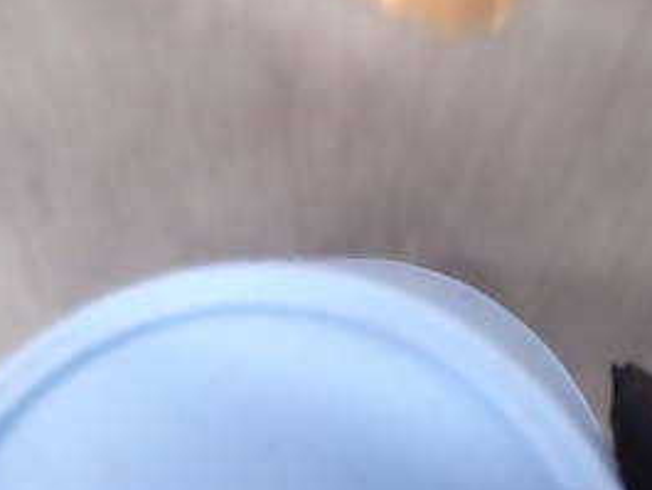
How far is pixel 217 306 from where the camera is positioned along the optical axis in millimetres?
86

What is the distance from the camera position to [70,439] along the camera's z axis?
0.086 metres

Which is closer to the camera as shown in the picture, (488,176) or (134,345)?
(134,345)

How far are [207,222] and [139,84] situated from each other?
3.2cm

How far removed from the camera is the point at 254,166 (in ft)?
0.707

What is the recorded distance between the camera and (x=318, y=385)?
0.275 feet

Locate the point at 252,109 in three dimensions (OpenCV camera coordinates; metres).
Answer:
(-0.015, -0.027, 0.217)

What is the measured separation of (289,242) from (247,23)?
45 millimetres

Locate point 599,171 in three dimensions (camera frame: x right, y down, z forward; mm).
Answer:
(50, -14, 206)

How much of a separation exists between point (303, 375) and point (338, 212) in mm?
129

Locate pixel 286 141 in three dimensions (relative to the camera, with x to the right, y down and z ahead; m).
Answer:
(-0.008, -0.020, 0.215)

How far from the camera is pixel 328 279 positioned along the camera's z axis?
3.40 inches

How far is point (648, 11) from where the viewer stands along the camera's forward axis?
20.7 cm

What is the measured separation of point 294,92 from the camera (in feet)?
0.708

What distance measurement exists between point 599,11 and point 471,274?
0.182ft

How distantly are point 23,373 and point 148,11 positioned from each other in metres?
0.147

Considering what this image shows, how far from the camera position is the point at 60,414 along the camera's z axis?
0.086 meters

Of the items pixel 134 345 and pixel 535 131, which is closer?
pixel 134 345

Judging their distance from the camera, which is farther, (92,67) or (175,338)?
(92,67)

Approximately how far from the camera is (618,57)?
0.679 ft
